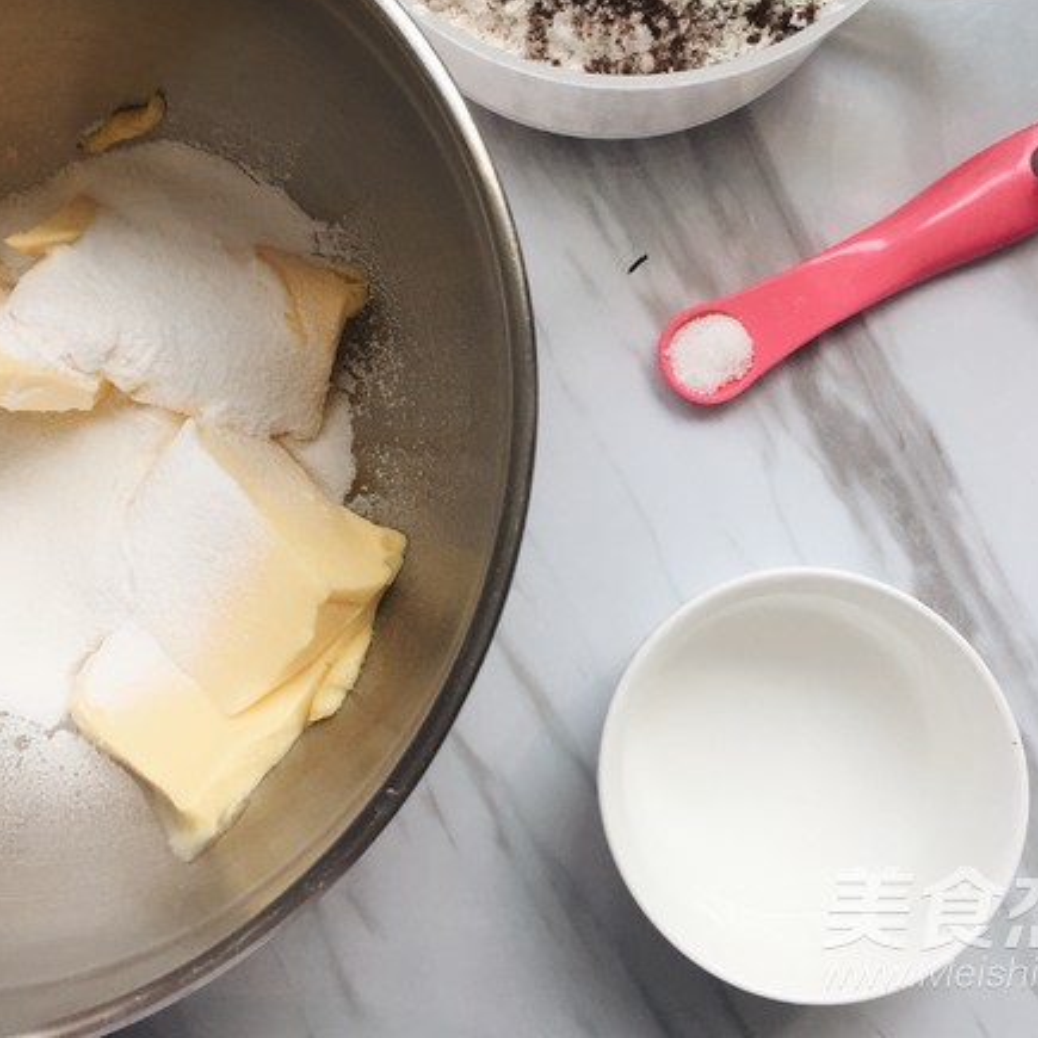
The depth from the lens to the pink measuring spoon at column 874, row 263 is 46.7 cm.
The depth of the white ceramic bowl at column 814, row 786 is 46.7 cm.
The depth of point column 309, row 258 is 45.0 cm.
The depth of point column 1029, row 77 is 47.8 cm.
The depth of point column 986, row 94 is 47.8 cm.
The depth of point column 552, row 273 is 47.5 cm.
